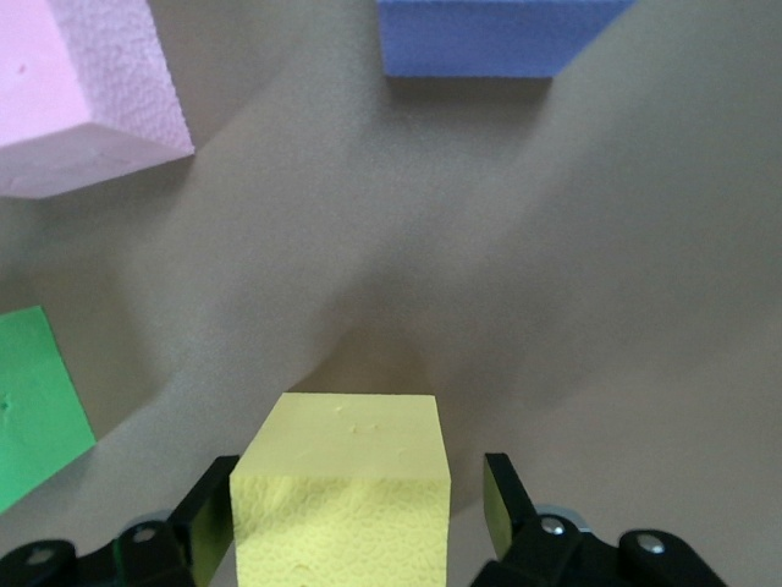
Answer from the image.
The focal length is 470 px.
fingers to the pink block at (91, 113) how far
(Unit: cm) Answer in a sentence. The pink block at (91, 113) is located 13.2 centimetres from the end effector's fingertips.
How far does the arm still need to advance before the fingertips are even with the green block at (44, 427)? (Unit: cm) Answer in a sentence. Counting only the direction the gripper points, the green block at (44, 427) is ahead of the jaw tips by 0.8 centimetres.
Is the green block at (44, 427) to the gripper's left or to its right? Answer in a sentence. With respect to the fingers, the green block at (44, 427) is located on the left.
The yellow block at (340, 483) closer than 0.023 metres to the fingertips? no
